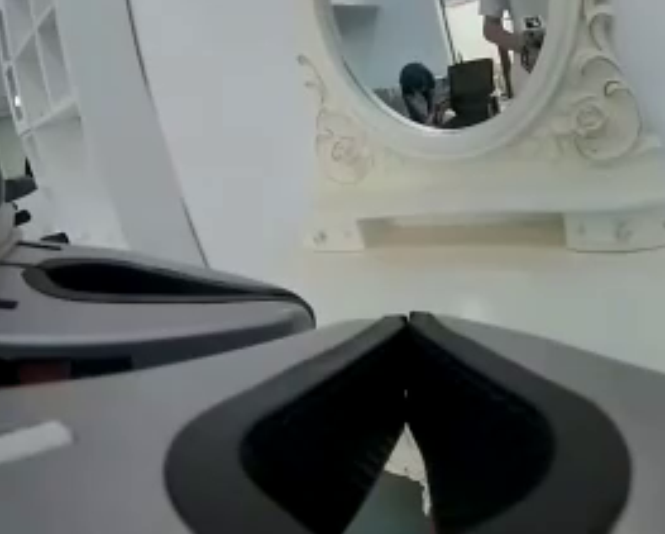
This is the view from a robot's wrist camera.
### depth from camera for pixel (195, 77)
I need it in cm. Roughly is fine. Reply in plain English.
The picture puts pixel (195, 77) at a depth of 102 cm.

### depth from camera for pixel (251, 1)
I need it in cm. Roughly is fine. Reply in plain English.
The picture puts pixel (251, 1) at a depth of 76 cm.

### depth from camera for pixel (426, 99)
I need it in cm. Roughly is fine. Reply in plain English.
The picture puts pixel (426, 99) at a depth of 67 cm.

### depth from camera for pixel (188, 206)
I need it in cm. Roughly is fine. Reply in plain English.
The picture puts pixel (188, 206) at a depth of 138 cm.

### depth from camera for pixel (337, 11)
I need it in cm. Roughly is fine. Reply in plain English.
The picture puts pixel (337, 11) at a depth of 66 cm.

### depth from camera for pixel (504, 62)
I need it in cm. Roughly is fine. Reply in plain English.
The picture puts pixel (504, 62) at a depth of 54 cm.

### Depth of pixel (284, 315) from the viewer (cm)? Roughly is fine. Reply in plain English.
Pixel (284, 315) sits 13 cm from the camera.

